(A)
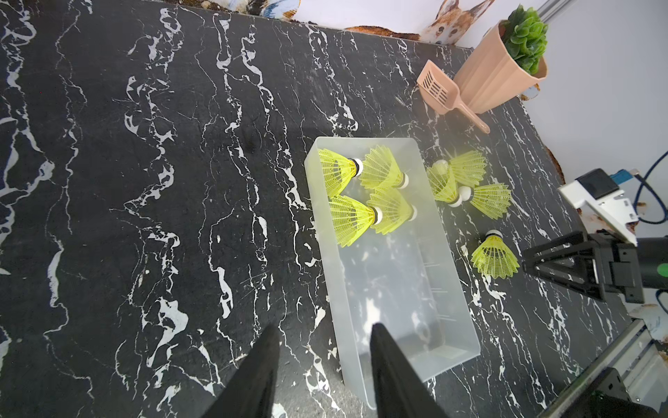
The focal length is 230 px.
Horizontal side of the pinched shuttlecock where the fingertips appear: left
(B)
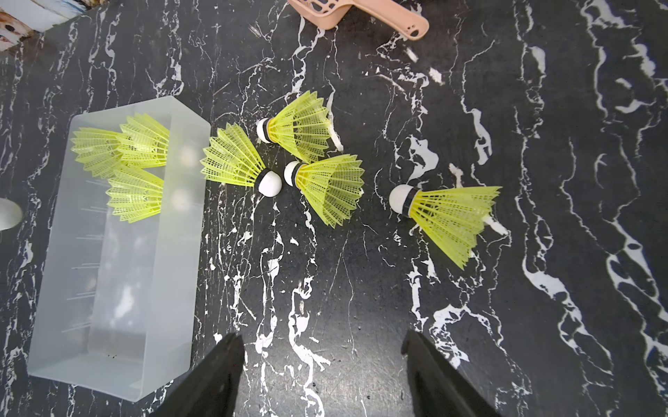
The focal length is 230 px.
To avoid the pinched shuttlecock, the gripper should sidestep left.
